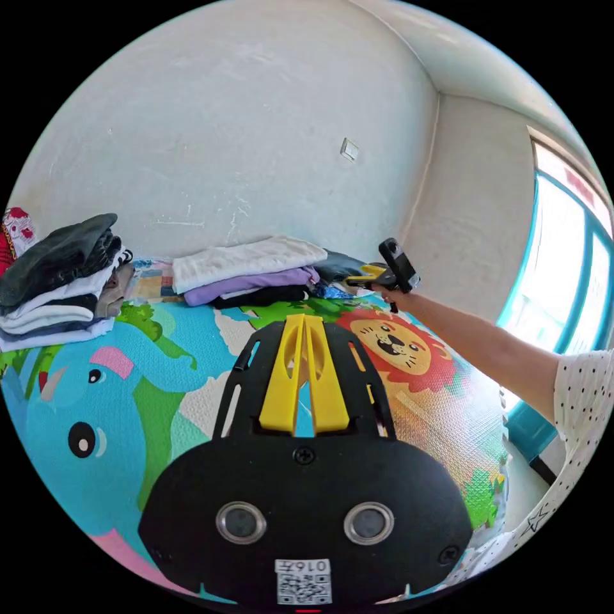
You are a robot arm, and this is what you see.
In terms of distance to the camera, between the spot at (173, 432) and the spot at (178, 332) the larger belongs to the spot at (178, 332).
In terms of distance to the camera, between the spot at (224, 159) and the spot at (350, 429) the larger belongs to the spot at (224, 159).
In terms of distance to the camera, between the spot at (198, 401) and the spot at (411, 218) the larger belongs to the spot at (411, 218).
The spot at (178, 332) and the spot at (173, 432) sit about 21.6 centimetres from each other.
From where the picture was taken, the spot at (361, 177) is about 92.8 centimetres away.
